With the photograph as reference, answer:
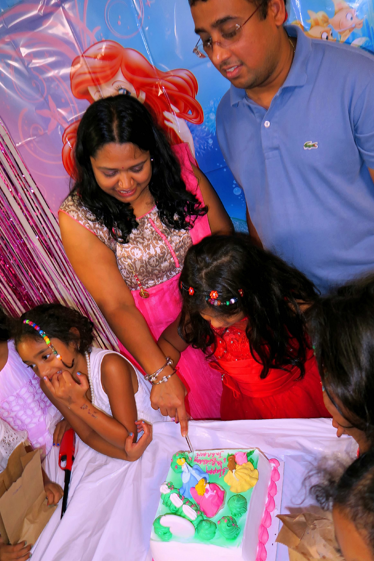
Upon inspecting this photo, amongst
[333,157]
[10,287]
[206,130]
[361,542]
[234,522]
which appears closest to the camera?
[361,542]

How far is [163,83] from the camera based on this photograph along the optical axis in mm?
1789

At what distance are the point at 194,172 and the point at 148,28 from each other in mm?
537

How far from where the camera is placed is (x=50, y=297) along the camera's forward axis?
2.34 meters

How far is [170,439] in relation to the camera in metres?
1.41

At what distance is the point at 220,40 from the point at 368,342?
2.85ft

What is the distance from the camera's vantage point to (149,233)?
1727mm

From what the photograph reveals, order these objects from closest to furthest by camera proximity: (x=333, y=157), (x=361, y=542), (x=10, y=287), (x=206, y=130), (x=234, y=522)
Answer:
(x=361, y=542) → (x=234, y=522) → (x=333, y=157) → (x=206, y=130) → (x=10, y=287)

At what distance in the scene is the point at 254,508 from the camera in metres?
1.07

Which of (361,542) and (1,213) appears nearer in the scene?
(361,542)

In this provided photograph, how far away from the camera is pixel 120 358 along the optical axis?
5.69 ft

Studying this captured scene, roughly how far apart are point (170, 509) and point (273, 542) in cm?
26

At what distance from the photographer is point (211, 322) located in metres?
1.48

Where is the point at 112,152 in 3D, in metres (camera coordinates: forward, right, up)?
(1.47, -0.24, 0.41)

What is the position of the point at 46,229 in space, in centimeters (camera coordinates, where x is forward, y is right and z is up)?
(216, -65, 23)

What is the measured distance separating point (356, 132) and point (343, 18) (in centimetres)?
52

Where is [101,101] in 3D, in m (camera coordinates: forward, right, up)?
(1.53, -0.28, 0.59)

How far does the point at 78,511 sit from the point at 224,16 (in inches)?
54.4

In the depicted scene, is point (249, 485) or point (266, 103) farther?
point (266, 103)

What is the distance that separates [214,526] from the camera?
103 cm

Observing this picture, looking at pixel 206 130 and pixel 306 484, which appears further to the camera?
pixel 206 130

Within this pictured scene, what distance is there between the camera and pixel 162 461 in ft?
4.41

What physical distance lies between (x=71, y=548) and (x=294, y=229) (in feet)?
3.65
